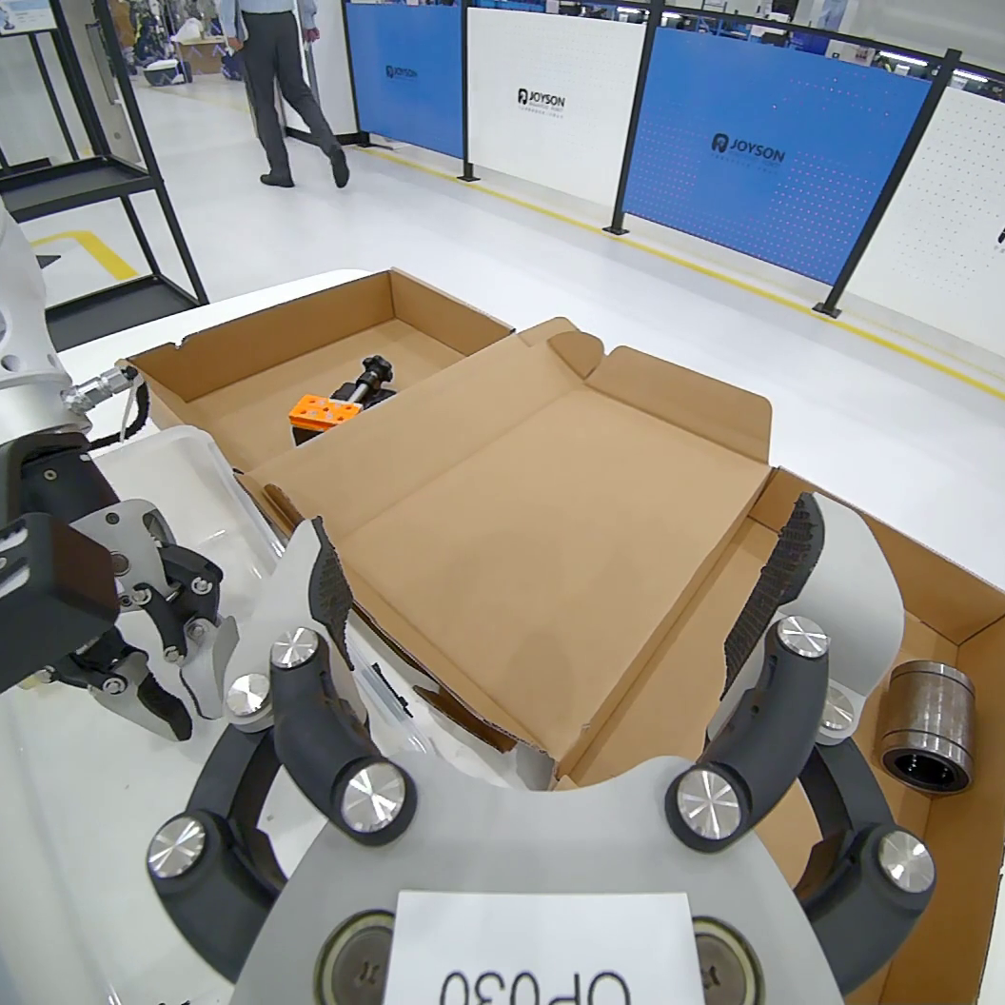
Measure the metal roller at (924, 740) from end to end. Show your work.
Real size ≈ 8.3 cm
Edge pixels: (924, 793), (926, 660)
Size in pixels = √((926 − 924)² + (793 − 660)²) = 133 px
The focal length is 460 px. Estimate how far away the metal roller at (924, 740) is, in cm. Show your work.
Distance = focal length × real size ÷ size in pixels = 460 × 8.3 ÷ 133 = 28.7 cm
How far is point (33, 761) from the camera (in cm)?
25.6
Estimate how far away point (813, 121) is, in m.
2.00
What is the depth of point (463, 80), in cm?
294.9
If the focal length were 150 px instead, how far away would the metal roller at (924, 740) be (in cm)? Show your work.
Distance = focal length × real size ÷ size in pixels = 150 × 8.3 ÷ 133 = 9.4 cm
